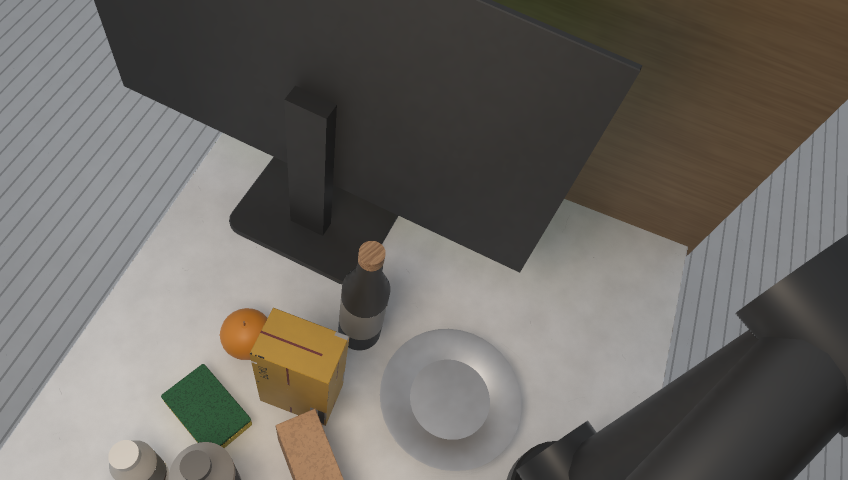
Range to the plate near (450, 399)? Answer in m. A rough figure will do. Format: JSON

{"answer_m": 0.91}

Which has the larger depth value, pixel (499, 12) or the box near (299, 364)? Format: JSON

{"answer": "box near (299, 364)"}

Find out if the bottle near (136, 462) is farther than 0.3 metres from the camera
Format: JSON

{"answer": true}

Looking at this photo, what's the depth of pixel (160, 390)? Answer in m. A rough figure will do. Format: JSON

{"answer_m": 0.86}

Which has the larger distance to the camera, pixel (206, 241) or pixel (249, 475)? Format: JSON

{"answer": "pixel (206, 241)"}

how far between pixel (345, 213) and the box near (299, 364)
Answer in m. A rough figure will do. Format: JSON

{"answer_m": 0.35}

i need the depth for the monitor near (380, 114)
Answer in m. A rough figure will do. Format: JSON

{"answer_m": 0.76}

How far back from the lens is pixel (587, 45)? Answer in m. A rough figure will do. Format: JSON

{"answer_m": 0.57}

